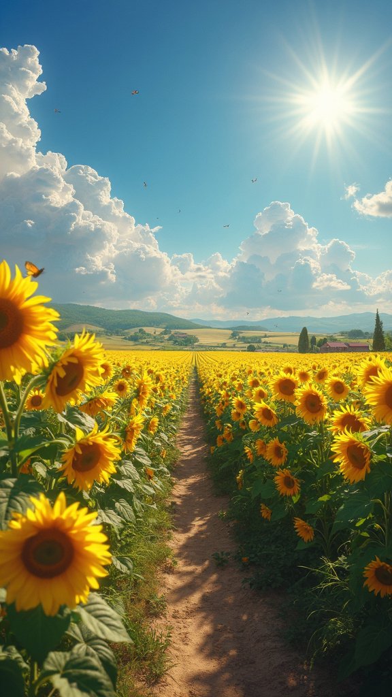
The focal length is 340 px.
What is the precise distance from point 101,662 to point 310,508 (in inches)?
127

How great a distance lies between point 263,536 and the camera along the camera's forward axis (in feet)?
19.6

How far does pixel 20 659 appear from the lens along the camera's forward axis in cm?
207

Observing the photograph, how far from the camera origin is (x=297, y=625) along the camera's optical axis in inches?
162

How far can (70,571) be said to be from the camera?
1705mm

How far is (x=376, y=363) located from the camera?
166 inches

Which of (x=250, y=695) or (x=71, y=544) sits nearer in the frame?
(x=71, y=544)

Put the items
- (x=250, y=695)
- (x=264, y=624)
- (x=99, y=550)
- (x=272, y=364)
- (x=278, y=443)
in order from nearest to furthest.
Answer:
(x=99, y=550)
(x=250, y=695)
(x=264, y=624)
(x=278, y=443)
(x=272, y=364)

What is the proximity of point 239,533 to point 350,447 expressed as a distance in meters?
4.09

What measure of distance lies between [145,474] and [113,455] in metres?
4.55

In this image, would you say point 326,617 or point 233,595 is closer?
point 326,617

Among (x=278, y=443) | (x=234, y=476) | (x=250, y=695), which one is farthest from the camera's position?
(x=234, y=476)

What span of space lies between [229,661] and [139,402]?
3454 mm

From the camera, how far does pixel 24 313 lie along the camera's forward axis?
2.19 meters

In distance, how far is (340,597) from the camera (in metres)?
3.91

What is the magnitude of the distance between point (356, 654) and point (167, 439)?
27.6ft

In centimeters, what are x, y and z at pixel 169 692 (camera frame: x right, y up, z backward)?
(-27, -353, -354)

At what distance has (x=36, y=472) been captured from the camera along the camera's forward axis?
138 inches

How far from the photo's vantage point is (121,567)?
13.8 feet

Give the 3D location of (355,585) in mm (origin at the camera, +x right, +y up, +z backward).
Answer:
(1470, -2185, -3176)

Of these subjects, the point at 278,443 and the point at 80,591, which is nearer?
the point at 80,591

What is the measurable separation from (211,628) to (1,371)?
4.50 m

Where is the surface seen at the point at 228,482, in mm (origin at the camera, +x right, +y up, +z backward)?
(835, -3473, -8906)
